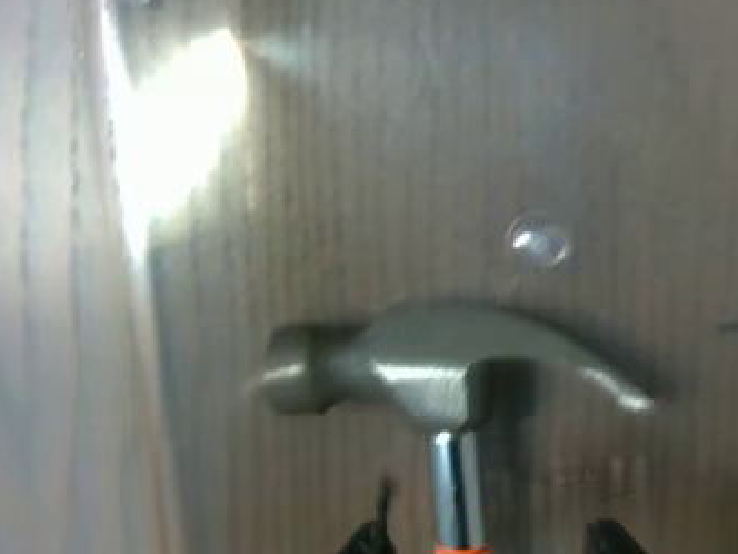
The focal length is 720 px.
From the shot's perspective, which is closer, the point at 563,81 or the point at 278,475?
the point at 563,81

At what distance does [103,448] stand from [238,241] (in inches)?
2.11

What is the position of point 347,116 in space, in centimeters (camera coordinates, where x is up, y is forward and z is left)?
(3.0, 13.9, 0.3)

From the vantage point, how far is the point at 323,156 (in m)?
0.14

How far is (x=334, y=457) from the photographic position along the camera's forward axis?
0.484 ft

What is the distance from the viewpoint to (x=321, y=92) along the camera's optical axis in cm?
14.0

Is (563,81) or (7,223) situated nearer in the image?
(563,81)

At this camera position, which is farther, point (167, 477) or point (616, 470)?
point (167, 477)

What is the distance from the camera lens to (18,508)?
16.6cm

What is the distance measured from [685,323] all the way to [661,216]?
21 mm

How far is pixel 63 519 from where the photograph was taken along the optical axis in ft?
0.54

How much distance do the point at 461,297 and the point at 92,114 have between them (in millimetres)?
79

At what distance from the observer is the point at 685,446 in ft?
0.43

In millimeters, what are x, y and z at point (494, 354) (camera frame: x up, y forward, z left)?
(-14, 129, -23)

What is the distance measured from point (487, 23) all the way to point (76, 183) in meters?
0.09

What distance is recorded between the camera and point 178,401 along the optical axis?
0.505 ft

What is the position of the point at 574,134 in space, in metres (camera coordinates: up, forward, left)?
(0.026, 0.129, -0.038)

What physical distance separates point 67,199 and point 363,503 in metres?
0.08

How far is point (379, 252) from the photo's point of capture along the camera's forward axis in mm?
140

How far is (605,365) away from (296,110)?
7.6 cm

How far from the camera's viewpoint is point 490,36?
0.13 meters
